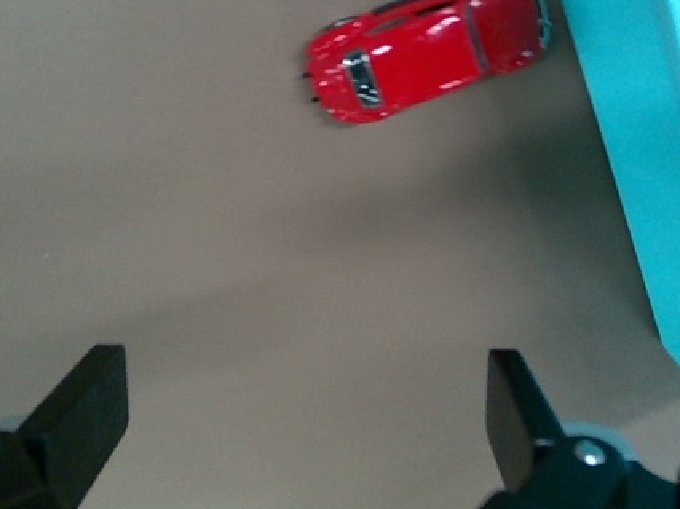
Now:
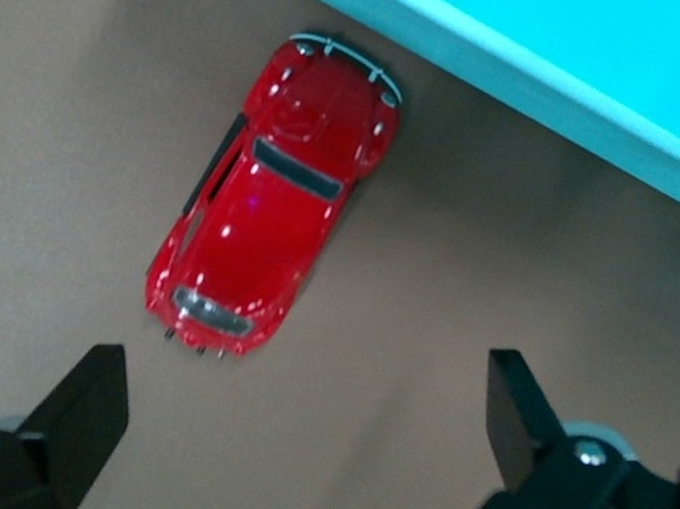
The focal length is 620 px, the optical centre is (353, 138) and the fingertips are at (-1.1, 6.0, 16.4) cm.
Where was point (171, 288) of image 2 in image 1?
[351, 45]
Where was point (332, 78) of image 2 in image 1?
[524, 5]
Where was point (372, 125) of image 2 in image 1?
[525, 49]
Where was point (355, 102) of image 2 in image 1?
[525, 28]
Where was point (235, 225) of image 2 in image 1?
[421, 40]
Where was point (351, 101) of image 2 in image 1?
[524, 26]
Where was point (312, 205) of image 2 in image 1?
[467, 64]
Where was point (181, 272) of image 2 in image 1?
[368, 41]
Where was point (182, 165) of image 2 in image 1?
out of view
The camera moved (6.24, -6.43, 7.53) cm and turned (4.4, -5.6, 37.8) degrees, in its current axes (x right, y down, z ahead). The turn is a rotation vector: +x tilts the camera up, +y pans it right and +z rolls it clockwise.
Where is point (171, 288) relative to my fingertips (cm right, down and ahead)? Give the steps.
In image 1: (351, 45)
Lens distortion: small
Without the rotation = (351, 45) rotated by (-4.4, 5.6, -37.8) degrees = (366, 91)
Parallax in y = 91 − 288 = -197 px
Pixels from centre = 91 − 138 = -47 px
Depth = (focal length × move down − pixels from centre × move ahead) / parallax = (620 × (-6.43) − (-47) × 7.53) / (-197) = (-3986.6 − (-353.91)) / (-197) = -3632.69 / (-197) = 18.4 cm
Right of the camera = (x − centre x) × depth / focal length = (171 − 353) × 18.4 / 620 = -5.4 cm
Down from the camera = (y − centre y) × depth / focal length = (288 − 138) × 18.4 / 620 = 4.5 cm
Offset = (right, down, depth) − fingertips = (-5.4, 4.5, 18.4) − (-1.1, 6.0, 16.4) = (-4.3, -1.5, 2.0) cm
Between the fingers? no
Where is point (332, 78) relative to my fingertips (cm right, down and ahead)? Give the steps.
In image 1: (524, 5)
Lens distortion: small
Without the rotation = (524, 5) rotated by (-4.4, 5.6, -37.8) degrees = (478, -48)
Parallax in x = 478 − 332 = 146 px
Pixels from centre = 478 − 353 = 125 px
Depth = (focal length × move right − pixels from centre × move ahead) / parallax = (620 × 6.24 − 125 × 7.53) / 146 = (3868.8 − 941.25) / 146 = 2927.55 / 146 = 20.1 cm
Right of the camera = (x − centre x) × depth / focal length = (332 − 353) × 20.1 / 620 = -0.7 cm
Down from the camera = (y − centre y) × depth / focal length = (78 − 138) × 20.1 / 620 = -1.9 cm
Offset = (right, down, depth) − fingertips = (-0.7, -1.9, 20.1) − (-1.1, 6.0, 16.4) = (0.4, -7.9, 3.7) cm
Between the fingers? no
